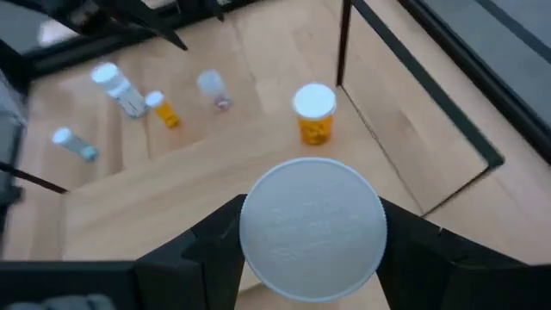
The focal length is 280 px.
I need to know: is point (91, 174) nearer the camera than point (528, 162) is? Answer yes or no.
No.
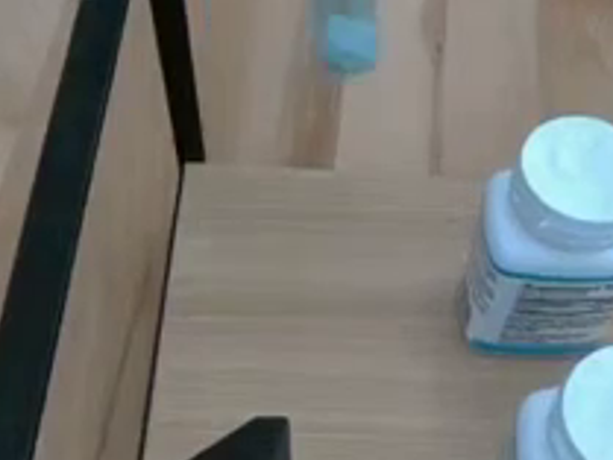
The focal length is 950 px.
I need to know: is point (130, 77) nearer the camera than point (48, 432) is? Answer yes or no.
No.
